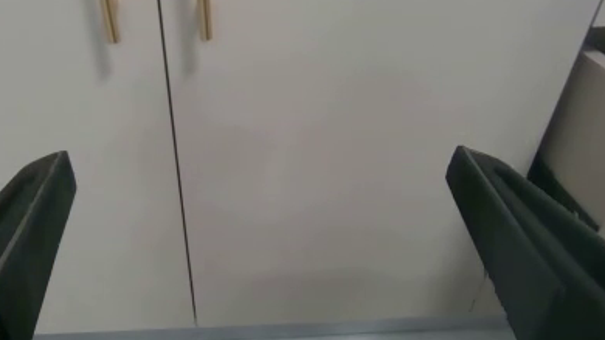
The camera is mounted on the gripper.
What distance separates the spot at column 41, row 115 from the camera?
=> 47.2cm
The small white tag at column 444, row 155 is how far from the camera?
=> no small white tag in this image
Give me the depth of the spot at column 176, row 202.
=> 56.4cm
